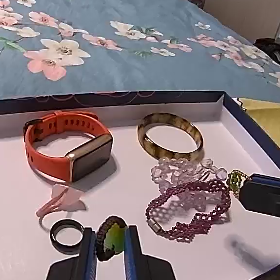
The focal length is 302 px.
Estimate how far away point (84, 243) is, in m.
0.11
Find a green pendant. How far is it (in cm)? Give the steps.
Position in the image: (111, 239)
Edges: (108, 259), (113, 216)
Size in the image = √((113 − 108)² + (259 − 216)²) = 43 px
True size ≈ 1.9 cm
Depth = focal length × true size / size in the image = 302 × 1.9 / 43 = 13.3 cm
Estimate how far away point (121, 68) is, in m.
0.51
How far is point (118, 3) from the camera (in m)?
0.95
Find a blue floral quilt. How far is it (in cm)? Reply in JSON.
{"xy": [7, 6], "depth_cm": 64.5}
